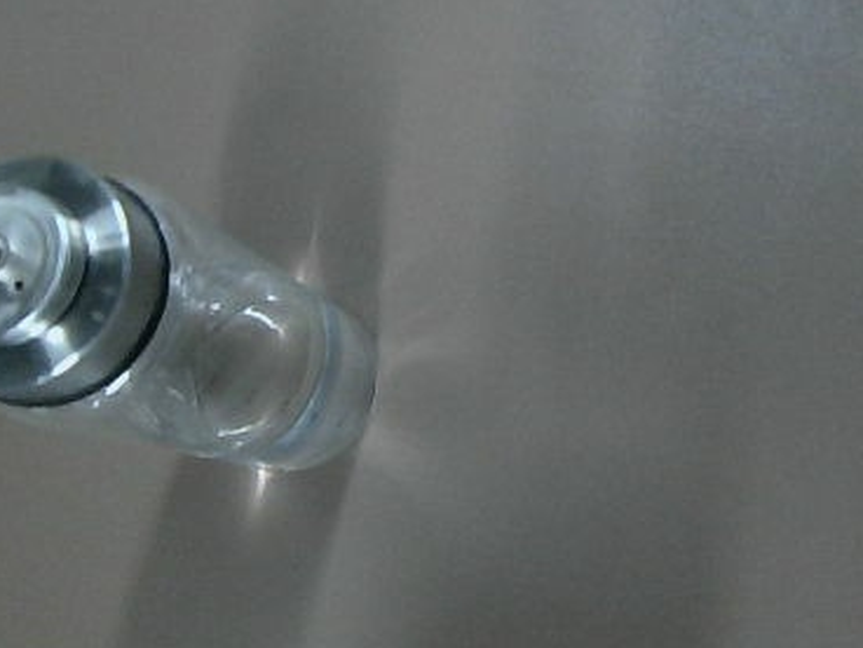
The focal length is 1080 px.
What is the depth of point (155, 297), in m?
0.233
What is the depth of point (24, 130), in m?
0.417
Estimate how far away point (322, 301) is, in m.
0.358
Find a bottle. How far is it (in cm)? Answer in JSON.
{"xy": [64, 292], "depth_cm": 21.8}
